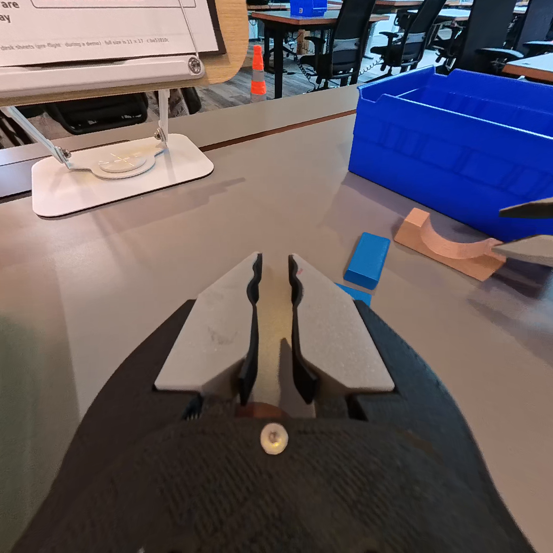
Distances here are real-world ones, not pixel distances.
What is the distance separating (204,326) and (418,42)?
14.211ft

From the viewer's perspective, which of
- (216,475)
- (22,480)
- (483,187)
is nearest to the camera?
(216,475)

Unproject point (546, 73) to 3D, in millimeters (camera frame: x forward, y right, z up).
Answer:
(1028, 1197, 898)

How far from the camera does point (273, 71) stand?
3.91 metres

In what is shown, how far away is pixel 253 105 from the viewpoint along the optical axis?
543mm

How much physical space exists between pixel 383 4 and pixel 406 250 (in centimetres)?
361.7

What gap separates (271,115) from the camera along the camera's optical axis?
0.50 metres

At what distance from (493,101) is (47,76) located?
0.53m

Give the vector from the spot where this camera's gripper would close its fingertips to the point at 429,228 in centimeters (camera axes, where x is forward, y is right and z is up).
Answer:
(9.6, 16.5, 3.7)

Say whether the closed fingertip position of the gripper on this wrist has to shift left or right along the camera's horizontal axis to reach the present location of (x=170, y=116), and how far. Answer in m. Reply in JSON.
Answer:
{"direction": "left", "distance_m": 0.927}

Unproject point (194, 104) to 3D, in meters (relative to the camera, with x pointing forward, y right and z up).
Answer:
(1.843, -0.653, 1.367)

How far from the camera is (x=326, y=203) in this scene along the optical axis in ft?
1.00

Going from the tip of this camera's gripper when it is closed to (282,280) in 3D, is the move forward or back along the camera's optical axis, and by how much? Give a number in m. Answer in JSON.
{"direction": "forward", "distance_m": 0.071}

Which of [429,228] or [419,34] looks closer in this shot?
[429,228]

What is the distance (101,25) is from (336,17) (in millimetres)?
3029

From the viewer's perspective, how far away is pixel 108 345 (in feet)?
0.59

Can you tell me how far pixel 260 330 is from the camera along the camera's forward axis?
0.19 metres

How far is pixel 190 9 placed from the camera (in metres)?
0.22

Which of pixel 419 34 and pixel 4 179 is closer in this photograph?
pixel 4 179

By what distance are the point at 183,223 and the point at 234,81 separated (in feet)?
14.45

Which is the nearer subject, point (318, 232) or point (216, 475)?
point (216, 475)

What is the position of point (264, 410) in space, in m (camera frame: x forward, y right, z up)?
(0.155, -0.008, -0.089)

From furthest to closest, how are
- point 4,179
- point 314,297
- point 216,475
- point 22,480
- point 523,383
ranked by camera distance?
1. point 4,179
2. point 523,383
3. point 22,480
4. point 314,297
5. point 216,475

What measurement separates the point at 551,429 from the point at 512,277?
14.0 cm

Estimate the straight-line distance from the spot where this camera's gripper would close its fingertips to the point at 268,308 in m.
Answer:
0.07

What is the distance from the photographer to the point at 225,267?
0.761 ft

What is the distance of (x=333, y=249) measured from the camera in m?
0.25
